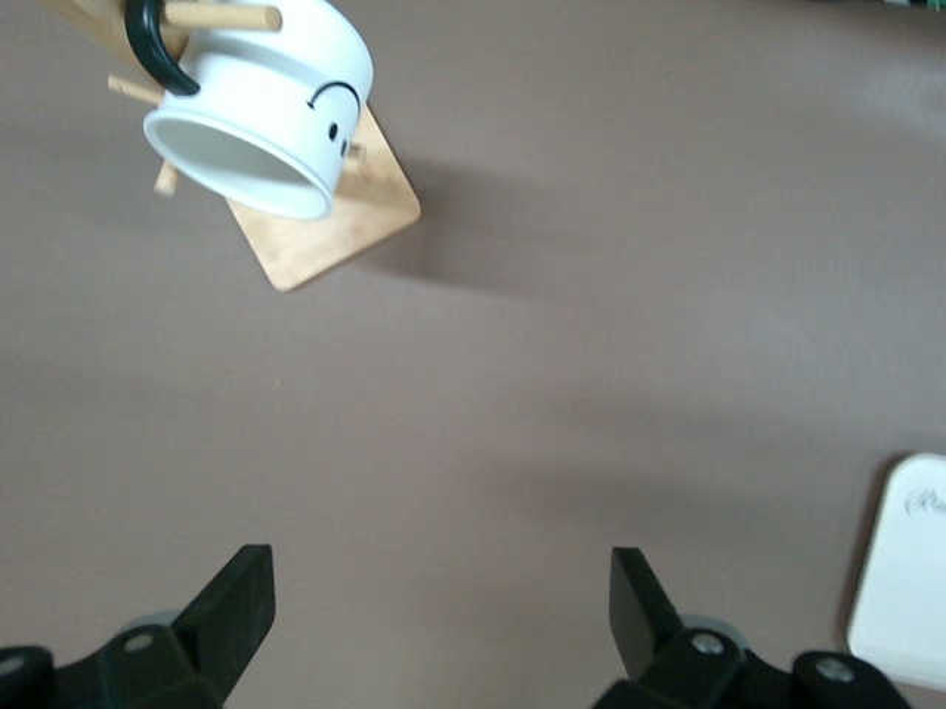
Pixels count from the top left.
Query: how much further does the gripper need to advance to be level with the wooden peg at [120, 84]
(Unit: inches)
Result: Looks like 9 inches.
Query: The mug: how far in front of the fingers, along the direction the hand points in inches?
Result: Around 4 inches forward.
Query: From the gripper's perspective, how far above or below its aim is the mug in inches?
Result: Offset is 7 inches up.
Query: Q: lateral offset of the mug from the end effector's fingertips. (Unit: inches)
Result: Close to 4 inches to the left.
Query: What is the lateral distance, with direction, from the gripper tips to the wooden peg at [120, 84] in inches?
Result: It's 9 inches to the left.
